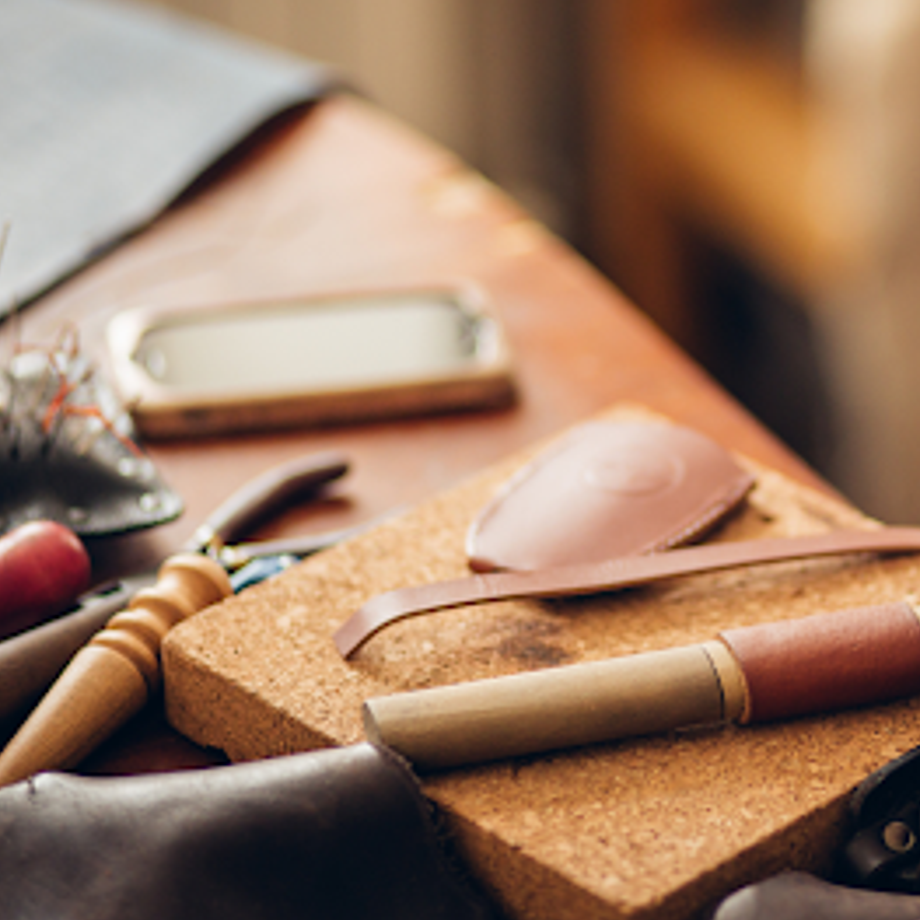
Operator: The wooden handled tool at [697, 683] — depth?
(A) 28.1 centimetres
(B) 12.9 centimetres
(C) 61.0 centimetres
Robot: C
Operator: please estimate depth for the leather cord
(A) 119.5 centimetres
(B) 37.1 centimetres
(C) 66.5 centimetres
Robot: C
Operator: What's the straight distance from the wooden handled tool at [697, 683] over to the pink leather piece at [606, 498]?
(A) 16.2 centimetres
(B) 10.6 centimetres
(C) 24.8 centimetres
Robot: B
